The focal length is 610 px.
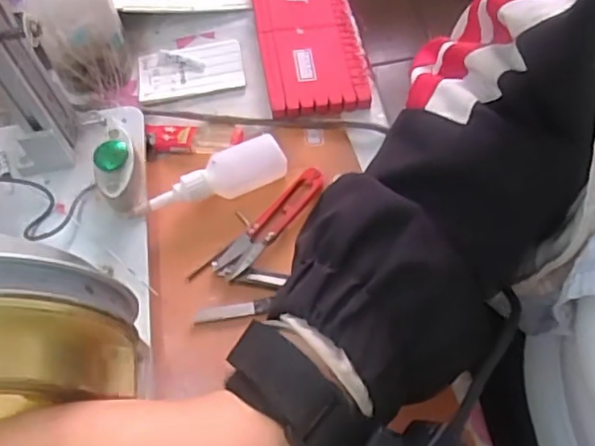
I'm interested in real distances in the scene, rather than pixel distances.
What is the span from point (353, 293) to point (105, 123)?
0.285 meters

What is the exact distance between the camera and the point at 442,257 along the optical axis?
0.865 ft

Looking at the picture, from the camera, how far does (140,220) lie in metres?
0.426

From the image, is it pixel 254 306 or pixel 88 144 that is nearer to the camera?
pixel 254 306

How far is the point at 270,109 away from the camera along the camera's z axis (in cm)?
47.8

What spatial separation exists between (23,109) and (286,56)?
20.5 cm

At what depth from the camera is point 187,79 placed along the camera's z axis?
19.71 inches

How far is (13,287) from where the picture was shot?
217 millimetres

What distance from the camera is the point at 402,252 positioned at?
0.261m

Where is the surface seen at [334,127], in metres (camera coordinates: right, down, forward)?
(0.029, -0.075, 0.470)

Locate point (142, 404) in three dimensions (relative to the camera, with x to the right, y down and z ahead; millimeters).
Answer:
(-61, 70, 249)

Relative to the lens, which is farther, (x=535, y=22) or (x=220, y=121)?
(x=220, y=121)

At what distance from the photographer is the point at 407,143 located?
0.295 m

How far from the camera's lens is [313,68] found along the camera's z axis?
48.5 cm

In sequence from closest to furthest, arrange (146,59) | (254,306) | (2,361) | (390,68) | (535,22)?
(2,361)
(535,22)
(254,306)
(146,59)
(390,68)

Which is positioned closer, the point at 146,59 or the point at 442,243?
the point at 442,243

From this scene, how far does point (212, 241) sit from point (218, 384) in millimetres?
98

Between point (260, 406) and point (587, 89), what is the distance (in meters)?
0.188

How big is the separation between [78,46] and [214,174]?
0.151 meters

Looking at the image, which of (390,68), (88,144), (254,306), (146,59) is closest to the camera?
(254,306)

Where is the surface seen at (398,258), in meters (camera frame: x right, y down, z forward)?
(0.042, 0.014, 0.260)

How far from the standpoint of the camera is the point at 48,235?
1.342 ft

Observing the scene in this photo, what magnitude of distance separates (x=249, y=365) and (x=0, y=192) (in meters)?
0.279
